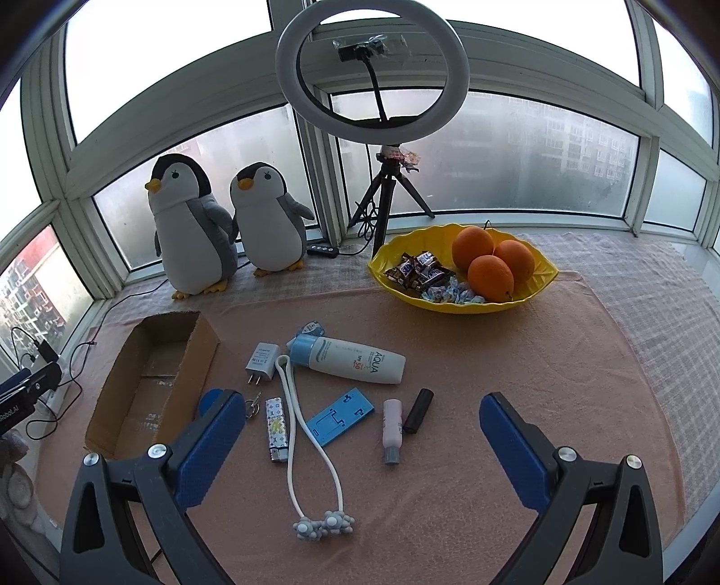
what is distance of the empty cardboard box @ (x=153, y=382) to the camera Around 14.0 inches
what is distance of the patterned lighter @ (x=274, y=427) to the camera Around 11.4 inches
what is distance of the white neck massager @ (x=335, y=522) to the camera Around 7.2 inches
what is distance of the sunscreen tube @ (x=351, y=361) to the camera Around 12.9 inches
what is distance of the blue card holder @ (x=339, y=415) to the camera Around 11.7 inches
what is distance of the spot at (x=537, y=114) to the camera Around 15.4 inches
